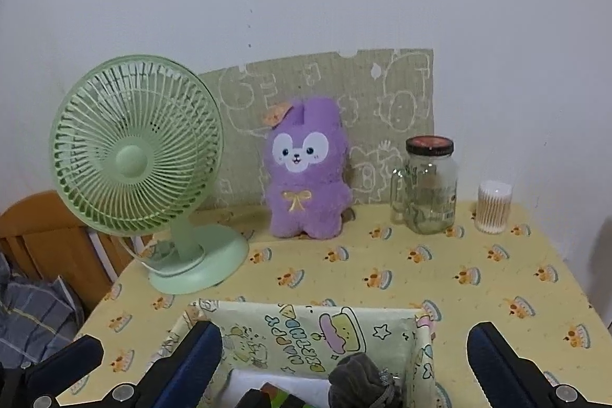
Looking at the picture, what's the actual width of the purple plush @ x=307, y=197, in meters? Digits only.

0.115

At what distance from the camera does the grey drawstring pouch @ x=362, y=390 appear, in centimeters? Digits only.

22.0

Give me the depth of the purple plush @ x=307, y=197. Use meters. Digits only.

0.477

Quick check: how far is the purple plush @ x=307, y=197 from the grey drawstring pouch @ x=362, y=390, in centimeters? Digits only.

31.7

